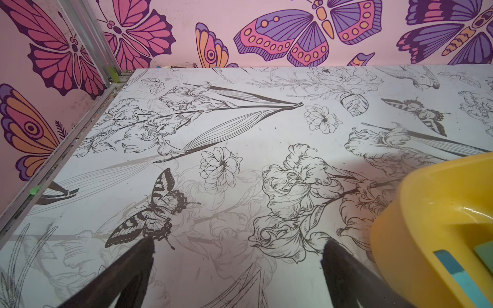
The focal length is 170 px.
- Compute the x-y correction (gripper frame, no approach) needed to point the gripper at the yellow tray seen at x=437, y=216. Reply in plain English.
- Move the gripper 19.8 cm to the right and 4.5 cm down.
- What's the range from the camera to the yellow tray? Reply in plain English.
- Roughly 17.4 cm.
